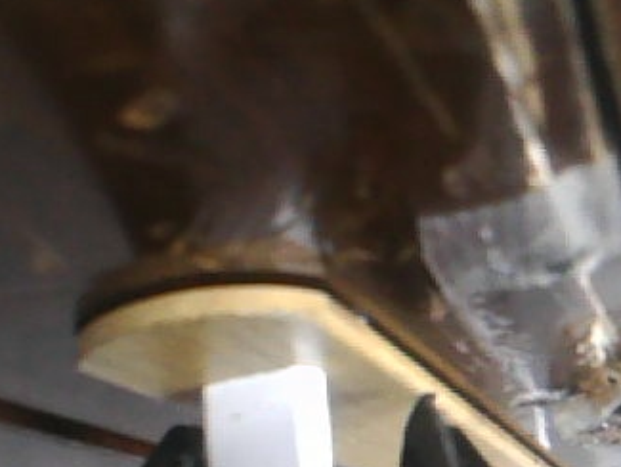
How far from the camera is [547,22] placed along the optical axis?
0.217 feet

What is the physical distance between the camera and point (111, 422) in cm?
13.1

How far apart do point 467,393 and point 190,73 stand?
0.09 metres

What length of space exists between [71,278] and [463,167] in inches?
1.51

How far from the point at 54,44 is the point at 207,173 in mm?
19

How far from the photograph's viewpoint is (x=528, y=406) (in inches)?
5.99

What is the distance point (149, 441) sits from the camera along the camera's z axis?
0.465 ft

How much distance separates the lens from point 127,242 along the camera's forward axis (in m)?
0.09

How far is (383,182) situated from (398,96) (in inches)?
0.47

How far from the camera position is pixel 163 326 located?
0.09 meters

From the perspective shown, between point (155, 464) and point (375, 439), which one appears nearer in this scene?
point (155, 464)

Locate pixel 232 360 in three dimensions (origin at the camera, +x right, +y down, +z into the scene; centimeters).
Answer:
(-0.9, 1.4, 10.3)

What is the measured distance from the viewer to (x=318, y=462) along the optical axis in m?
0.10

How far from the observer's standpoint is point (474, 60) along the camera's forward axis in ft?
0.22

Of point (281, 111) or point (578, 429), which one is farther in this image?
point (578, 429)

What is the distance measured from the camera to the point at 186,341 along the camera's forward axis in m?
0.10

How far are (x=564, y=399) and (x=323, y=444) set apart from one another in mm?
60

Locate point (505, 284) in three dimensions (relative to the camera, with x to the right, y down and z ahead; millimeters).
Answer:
(22, 6, 104)

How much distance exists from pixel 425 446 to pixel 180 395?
0.03 metres

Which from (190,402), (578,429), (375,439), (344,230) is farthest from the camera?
(578,429)

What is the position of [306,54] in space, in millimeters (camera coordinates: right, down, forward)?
(0, -12, 65)

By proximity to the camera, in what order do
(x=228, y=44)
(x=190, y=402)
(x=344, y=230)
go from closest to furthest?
(x=228, y=44) → (x=344, y=230) → (x=190, y=402)

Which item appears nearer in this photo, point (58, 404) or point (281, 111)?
point (281, 111)
